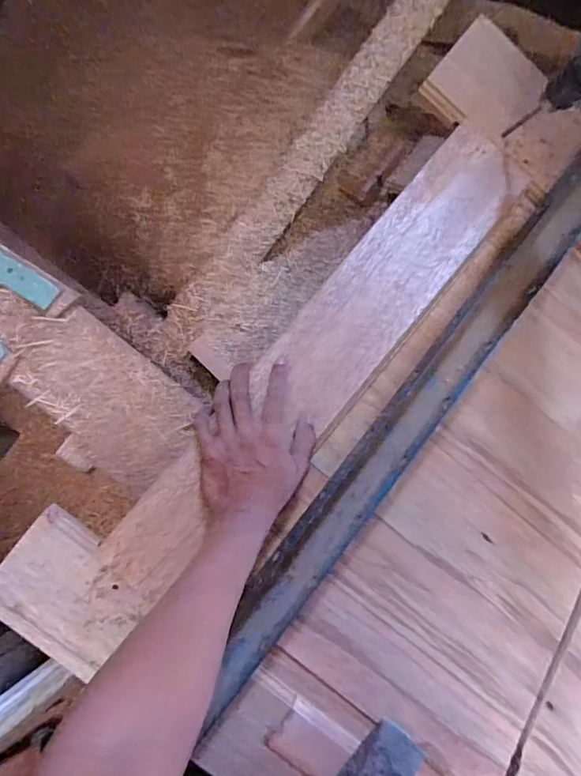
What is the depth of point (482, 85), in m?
0.557
